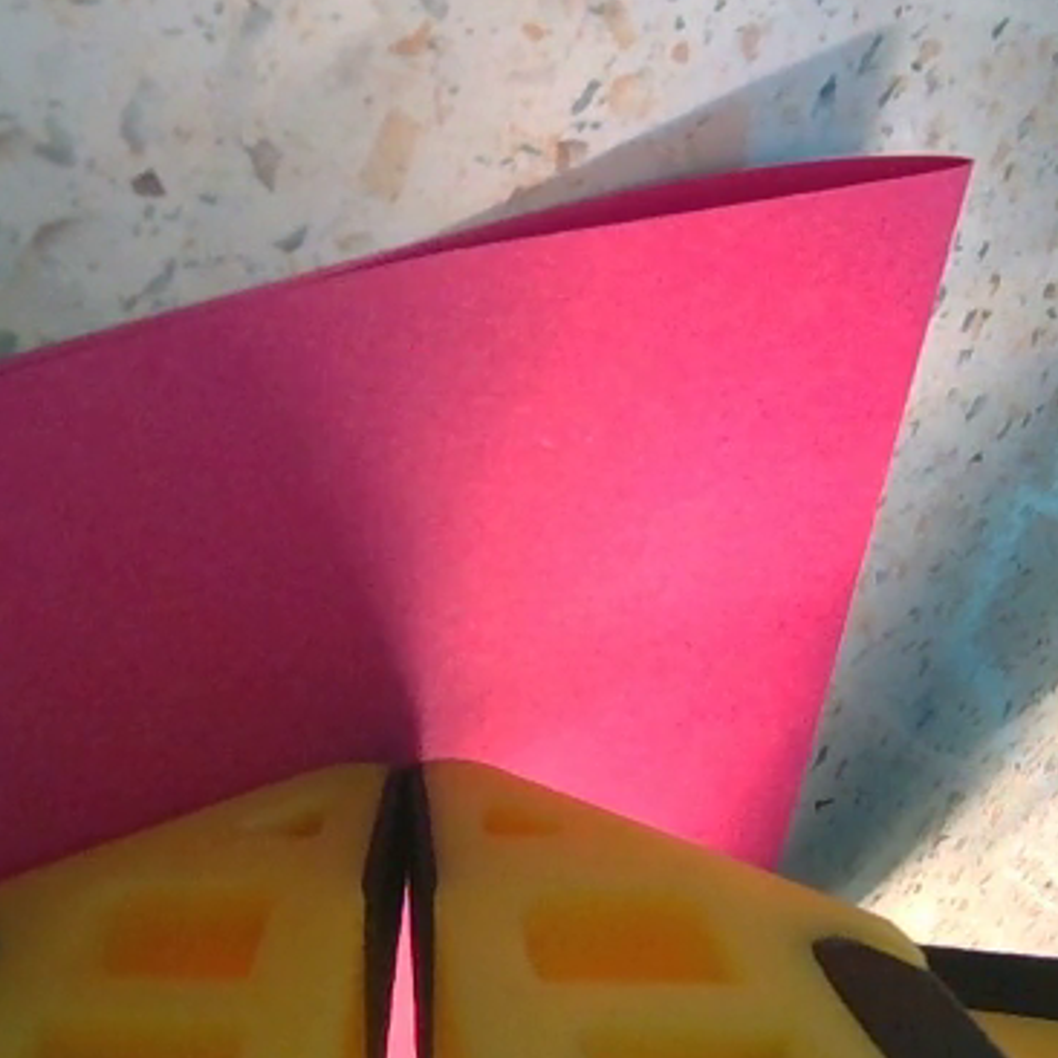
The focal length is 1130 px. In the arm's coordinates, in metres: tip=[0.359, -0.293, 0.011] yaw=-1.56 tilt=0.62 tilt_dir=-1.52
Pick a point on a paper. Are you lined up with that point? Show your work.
Paper: at (515, 498)
Spot straight below the gripper: (393, 804)
Offset right in the picture ≈ 0.011 m
Offset up in the picture ≈ 0.026 m
Picture right, in the arm's axes = (cos(yaw), sin(yaw)) = (cos(-1.56), sin(-1.56)) = (0.011, -1.000)
Picture up, in the arm's axes = (-sin(yaw), cos(yaw)) = (1.000, 0.011)
Move = offset right · picture right + offset up · picture up = 0.011 · (0.011, -1.000) + 0.026 · (1.000, 0.011) = (0.026, -0.011) m
Target = tip + move = (0.359, -0.293) + (0.026, -0.011) = (0.385, -0.304) m
Length of the move = √(0.026² + (-0.011)²) = 0.028 m
Lined up (within 0.02 m)? 0.028 ≥ 0.02, so no
